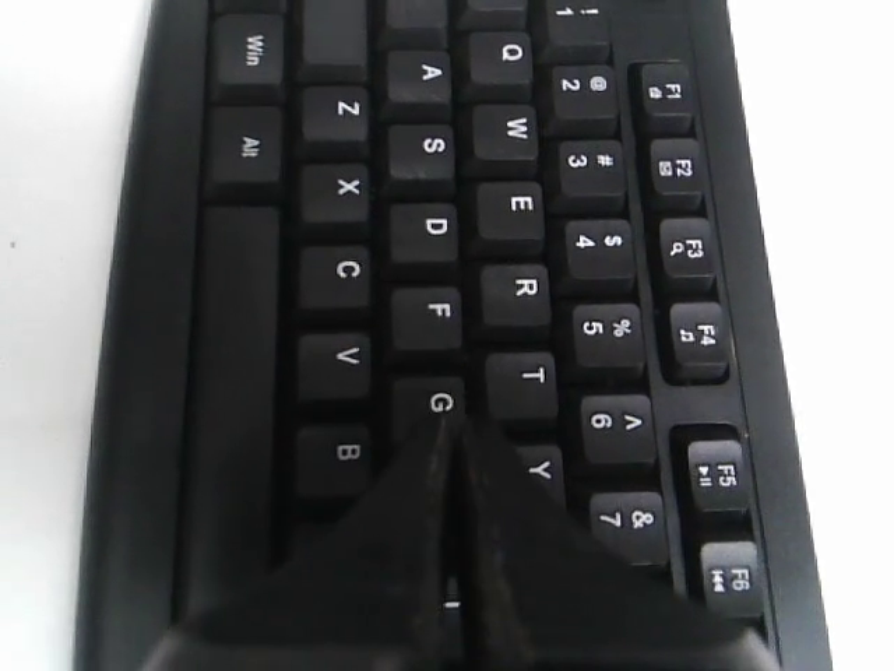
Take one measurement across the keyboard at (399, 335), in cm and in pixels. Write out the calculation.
Physical size ≈ 14.4 cm
Endpoints: (105, 335), (777, 335)
Apparent size = 777 − 105 = 672 px
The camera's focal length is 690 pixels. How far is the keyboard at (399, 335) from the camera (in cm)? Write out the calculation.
Distance = focal length × physical size / apparent size = 690 × 14.4 / 672 = 14.8 cm
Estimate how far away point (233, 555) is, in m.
0.13
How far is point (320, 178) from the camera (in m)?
0.15
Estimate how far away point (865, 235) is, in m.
0.18
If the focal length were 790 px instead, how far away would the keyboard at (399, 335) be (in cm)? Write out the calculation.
Distance = focal length × physical size / apparent size = 790 × 14.4 / 672 = 16.9 cm
